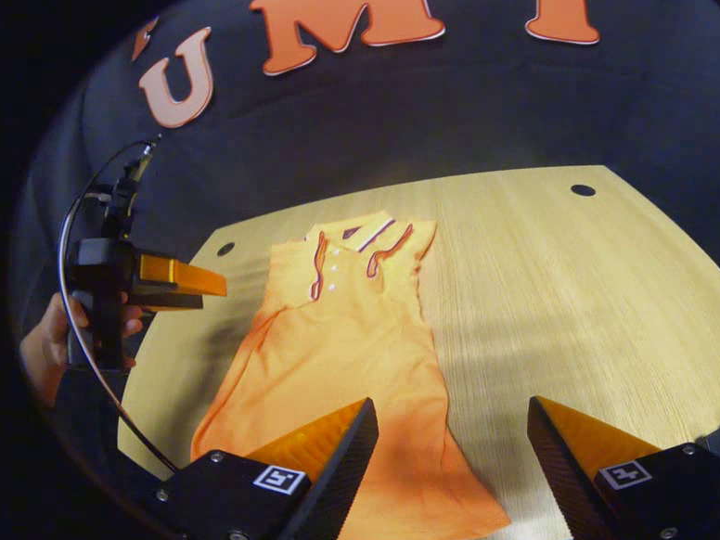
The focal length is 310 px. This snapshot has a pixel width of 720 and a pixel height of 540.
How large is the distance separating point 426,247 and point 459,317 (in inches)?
6.05

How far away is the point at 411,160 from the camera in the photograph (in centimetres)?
60.2

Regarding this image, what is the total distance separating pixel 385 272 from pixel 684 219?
0.78 m

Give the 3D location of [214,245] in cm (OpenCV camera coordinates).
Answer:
(-39.3, -7.4, 72.5)

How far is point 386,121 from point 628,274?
20.87 inches

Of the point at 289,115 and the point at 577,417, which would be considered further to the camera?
the point at 289,115

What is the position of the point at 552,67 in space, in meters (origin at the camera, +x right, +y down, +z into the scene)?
(0.314, -0.450, 0.345)

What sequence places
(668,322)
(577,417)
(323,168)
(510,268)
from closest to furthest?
(577,417) < (668,322) < (510,268) < (323,168)

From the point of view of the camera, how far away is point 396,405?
0.27 meters

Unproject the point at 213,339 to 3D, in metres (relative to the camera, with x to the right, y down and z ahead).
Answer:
(-0.249, 0.120, 0.439)

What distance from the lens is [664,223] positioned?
31.3 cm

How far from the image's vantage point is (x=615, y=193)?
421 millimetres

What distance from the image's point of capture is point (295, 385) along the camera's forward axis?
1.054ft

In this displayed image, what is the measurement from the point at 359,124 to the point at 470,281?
0.42 m

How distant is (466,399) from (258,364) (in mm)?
261

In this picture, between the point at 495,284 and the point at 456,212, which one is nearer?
the point at 495,284

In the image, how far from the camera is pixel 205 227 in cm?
76.3

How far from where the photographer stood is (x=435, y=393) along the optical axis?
26.2 centimetres

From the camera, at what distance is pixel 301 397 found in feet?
1.01

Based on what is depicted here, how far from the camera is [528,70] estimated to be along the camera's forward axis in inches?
14.53

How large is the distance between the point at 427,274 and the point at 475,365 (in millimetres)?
169

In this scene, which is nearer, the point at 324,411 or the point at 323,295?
the point at 324,411

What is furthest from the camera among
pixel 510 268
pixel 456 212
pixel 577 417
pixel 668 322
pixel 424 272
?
pixel 456 212
